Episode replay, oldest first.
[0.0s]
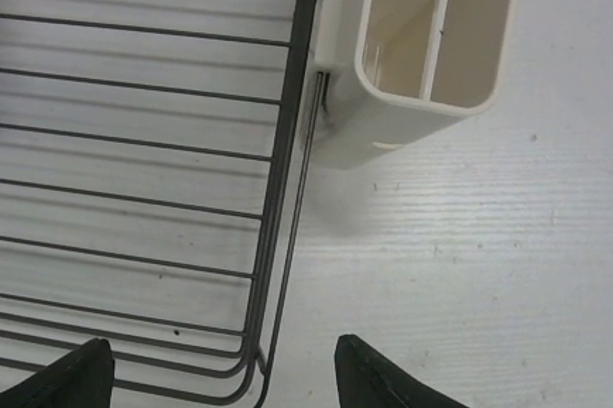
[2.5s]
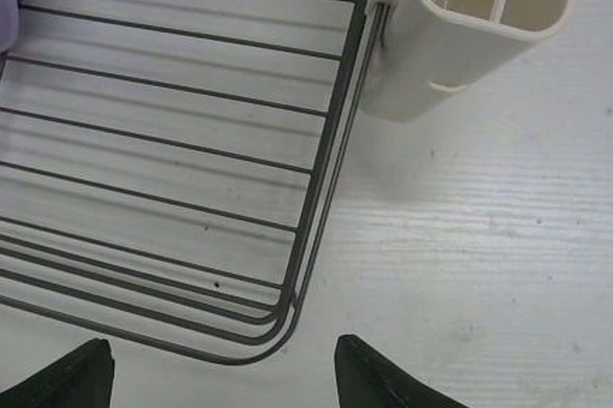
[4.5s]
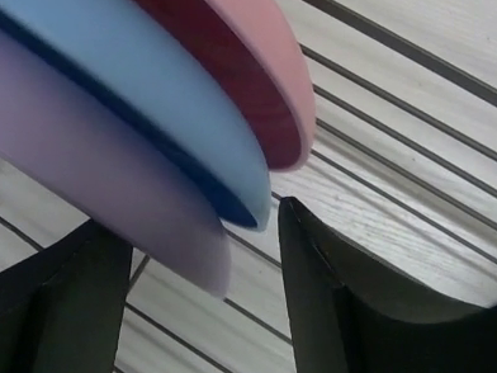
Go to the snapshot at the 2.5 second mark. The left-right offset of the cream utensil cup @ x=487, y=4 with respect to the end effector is 93 mm to the right.
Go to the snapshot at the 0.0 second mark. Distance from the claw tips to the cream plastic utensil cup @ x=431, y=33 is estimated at 138 mm.
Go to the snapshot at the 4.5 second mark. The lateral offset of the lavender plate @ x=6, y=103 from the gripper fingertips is 38 mm to the left.
